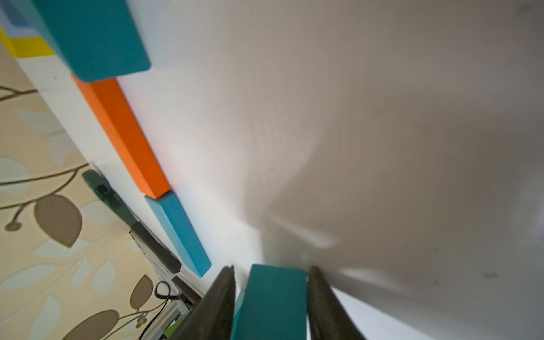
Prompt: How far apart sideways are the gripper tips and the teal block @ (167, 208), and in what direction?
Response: Left: 83 millimetres.

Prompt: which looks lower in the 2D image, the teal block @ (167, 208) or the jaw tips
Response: The jaw tips.

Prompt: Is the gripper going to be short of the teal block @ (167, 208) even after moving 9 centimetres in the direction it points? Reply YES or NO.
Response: NO.

